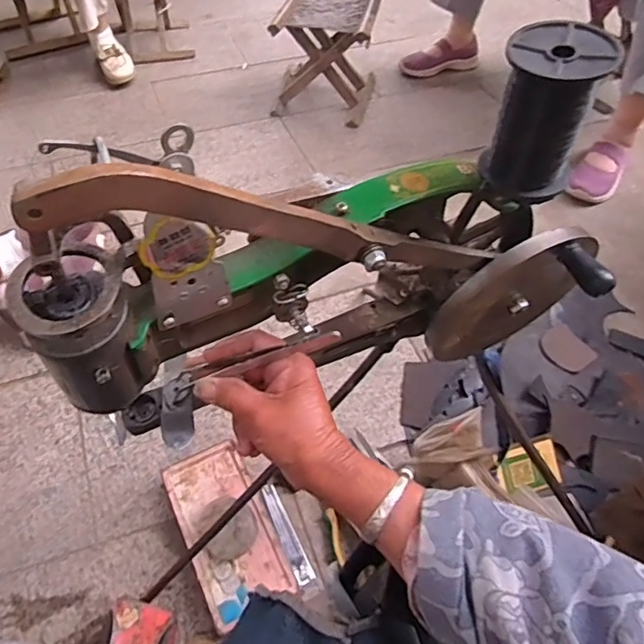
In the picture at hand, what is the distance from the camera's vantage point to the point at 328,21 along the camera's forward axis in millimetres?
1276

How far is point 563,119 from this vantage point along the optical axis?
33.6 centimetres

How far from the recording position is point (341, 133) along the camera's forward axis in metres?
1.40

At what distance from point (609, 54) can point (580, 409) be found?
0.75 m

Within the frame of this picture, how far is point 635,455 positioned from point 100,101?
57.18 inches

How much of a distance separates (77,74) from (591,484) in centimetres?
162.6

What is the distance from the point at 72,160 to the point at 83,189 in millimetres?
1217

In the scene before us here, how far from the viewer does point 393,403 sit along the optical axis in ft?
3.27

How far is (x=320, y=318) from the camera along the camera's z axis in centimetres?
106.4

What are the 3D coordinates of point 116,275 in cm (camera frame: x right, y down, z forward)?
(-11.1, -2.5, 28.3)

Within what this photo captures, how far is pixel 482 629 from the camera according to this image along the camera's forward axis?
345 millimetres

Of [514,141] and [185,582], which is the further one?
[185,582]

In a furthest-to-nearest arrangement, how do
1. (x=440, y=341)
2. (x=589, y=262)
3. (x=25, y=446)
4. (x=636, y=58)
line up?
(x=636, y=58) → (x=25, y=446) → (x=440, y=341) → (x=589, y=262)

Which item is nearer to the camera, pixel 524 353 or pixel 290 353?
pixel 290 353

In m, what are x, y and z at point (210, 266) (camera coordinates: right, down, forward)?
(-0.066, -0.033, 0.313)

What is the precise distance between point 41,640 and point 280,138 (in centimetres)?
111.6

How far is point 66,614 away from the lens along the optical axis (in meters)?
0.80

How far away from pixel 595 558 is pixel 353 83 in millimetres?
1382

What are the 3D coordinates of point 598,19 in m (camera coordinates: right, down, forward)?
(0.644, -0.718, 1.308)

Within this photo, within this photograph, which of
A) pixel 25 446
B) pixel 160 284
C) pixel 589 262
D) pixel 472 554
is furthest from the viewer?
pixel 25 446

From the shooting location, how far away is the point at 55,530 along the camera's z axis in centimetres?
85.2

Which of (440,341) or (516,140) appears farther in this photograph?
(440,341)

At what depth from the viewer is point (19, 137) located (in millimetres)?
1342
